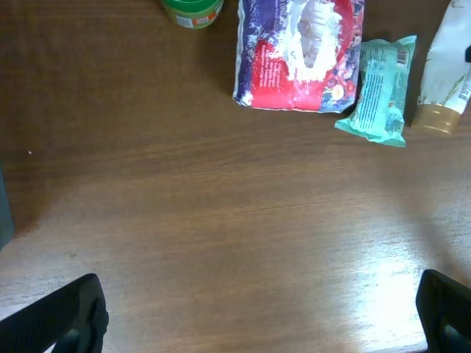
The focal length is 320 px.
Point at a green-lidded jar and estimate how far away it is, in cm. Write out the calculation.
Location: (193, 14)
Opposite edges: (168, 14), (218, 14)
Apparent size = 218 - 168 = 50 px
True size ≈ 5.0 cm
Depth = focal length * true size / apparent size = 320 * 5.0 / 50 = 32.0 cm
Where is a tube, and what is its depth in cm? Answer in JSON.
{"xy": [450, 75], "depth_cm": 35.2}
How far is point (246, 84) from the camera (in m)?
0.32
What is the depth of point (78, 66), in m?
0.35
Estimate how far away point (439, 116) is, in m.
0.37
